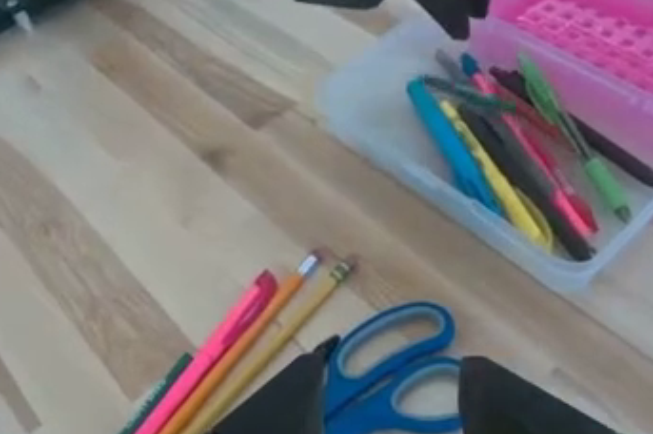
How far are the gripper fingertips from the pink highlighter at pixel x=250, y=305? 25.4 cm.
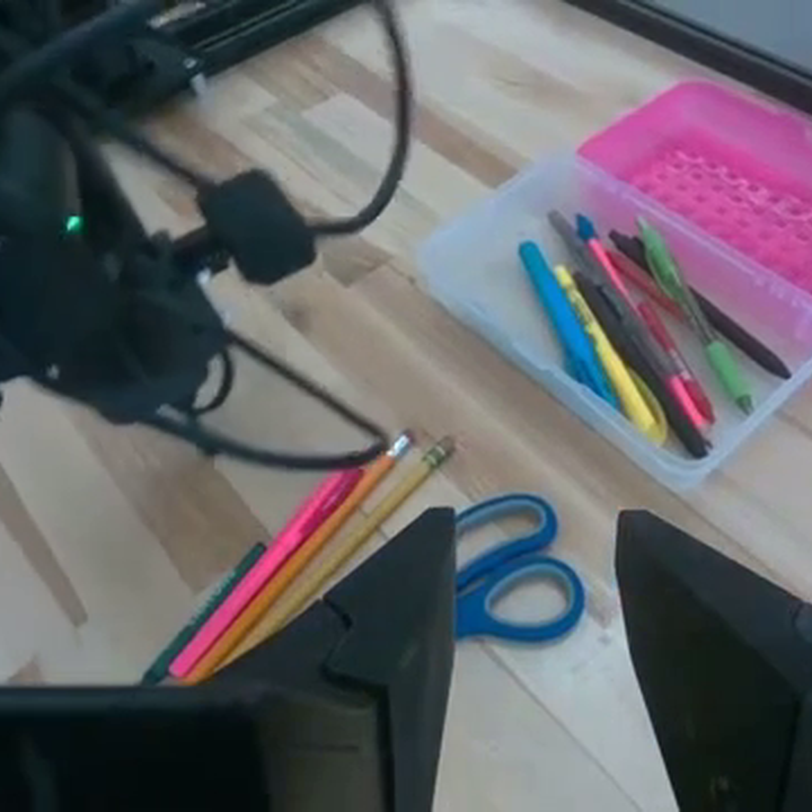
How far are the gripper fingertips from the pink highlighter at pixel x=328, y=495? 28.2 cm.
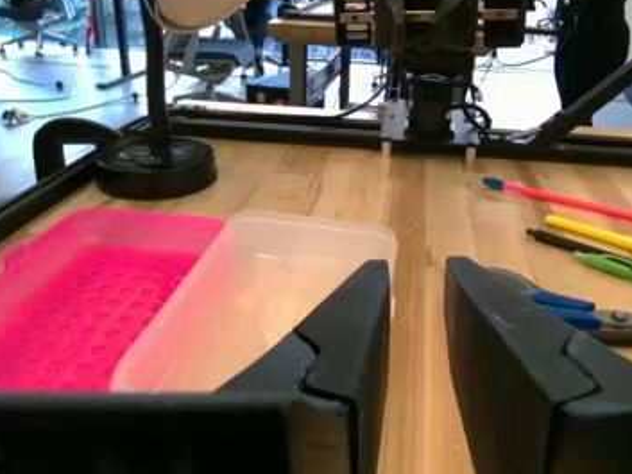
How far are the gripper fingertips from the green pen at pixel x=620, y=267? 42.7 cm.
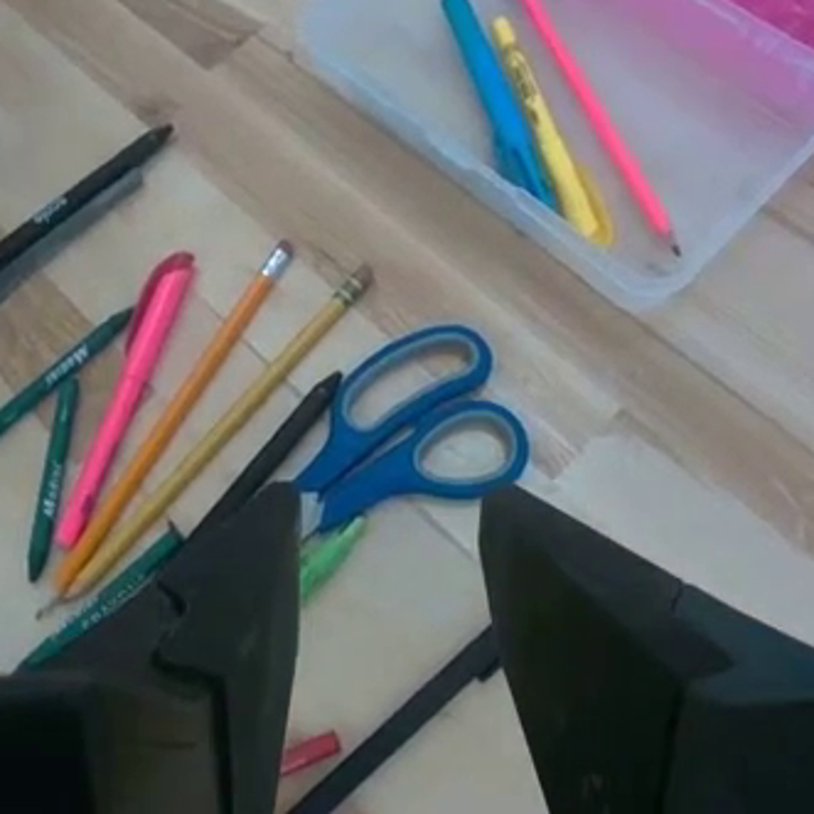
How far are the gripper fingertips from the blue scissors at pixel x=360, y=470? 21.2 cm.
